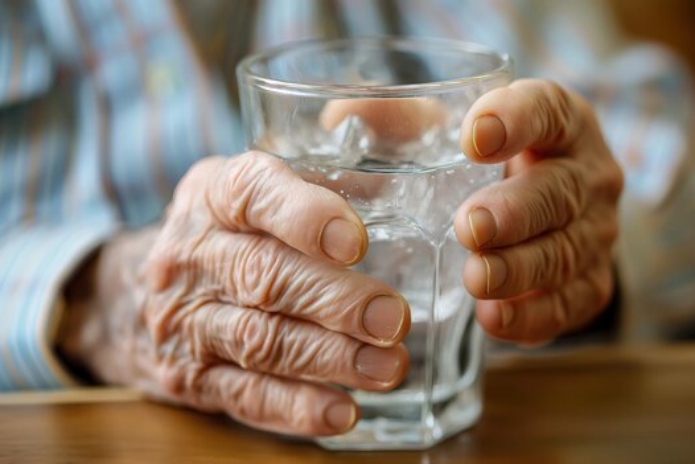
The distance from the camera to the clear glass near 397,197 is 17.4 in.
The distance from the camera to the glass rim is 16.6 in.
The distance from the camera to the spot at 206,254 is 18.6 in.
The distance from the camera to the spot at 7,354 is 22.1 in.
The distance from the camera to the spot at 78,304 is 22.8 in.
